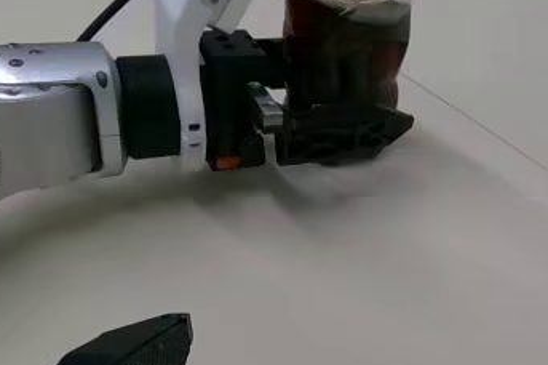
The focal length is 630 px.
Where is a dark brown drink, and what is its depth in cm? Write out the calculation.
Pixel: (344, 50)
Edge pixels: (285, 50), (405, 50)
Apparent size = 405 - 285 = 120 px
True size: about 6.1 cm
Distance from the camera = focal length * true size / apparent size = 630 * 6.1 / 120 = 32.0 cm
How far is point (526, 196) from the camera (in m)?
0.35
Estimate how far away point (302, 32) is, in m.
0.30
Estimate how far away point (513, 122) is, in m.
0.41
